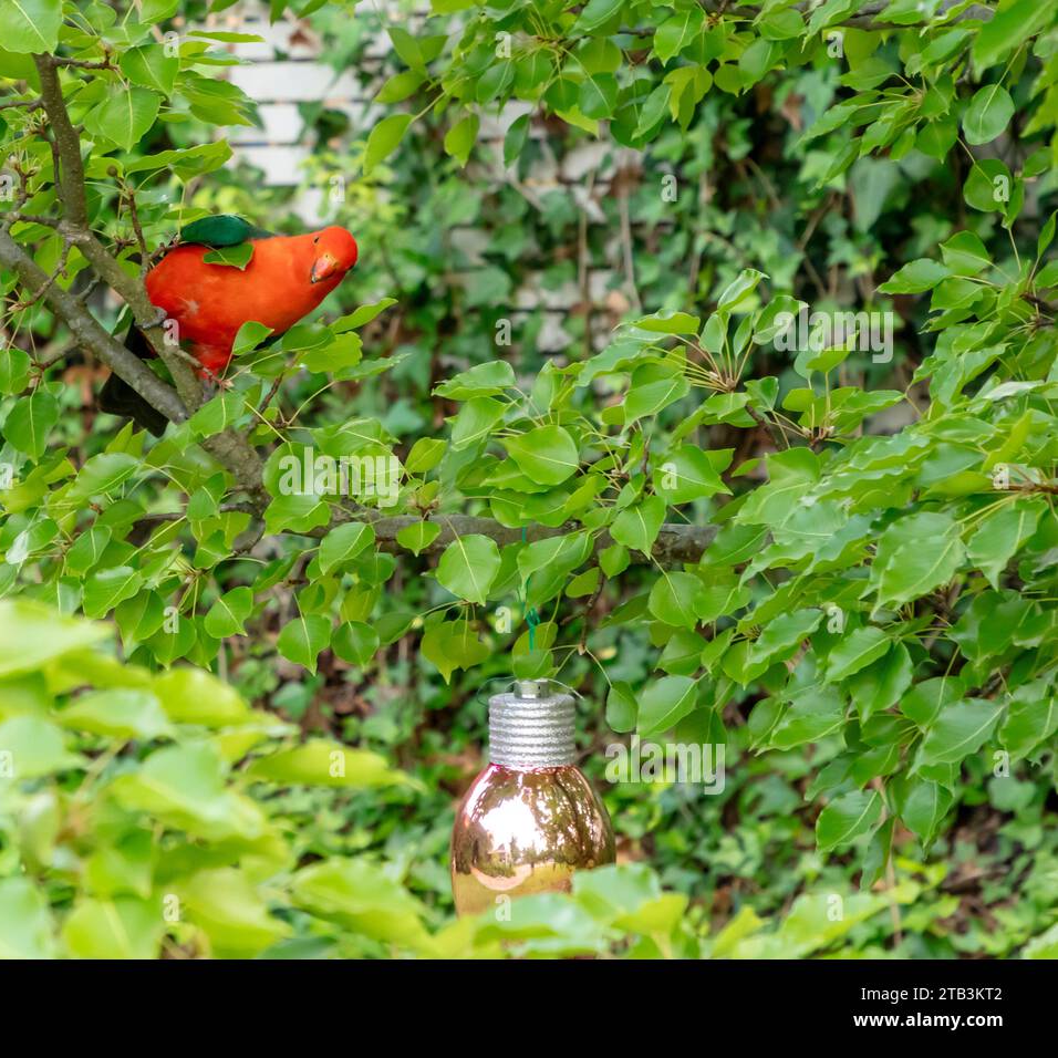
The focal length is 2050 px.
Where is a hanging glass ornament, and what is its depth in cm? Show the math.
Pixel: (527, 804)
Endpoints: (493, 908), (550, 683)
Size in pixels = √((550 − 493)² + (908 − 683)²) = 232 px
Physical size ≈ 14.5 cm
Depth = focal length × physical size / size in pixels = 2050 × 14.5 / 232 = 128.1 cm
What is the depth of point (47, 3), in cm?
116.5
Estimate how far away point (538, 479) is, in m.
1.271
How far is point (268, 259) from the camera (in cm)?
148.7
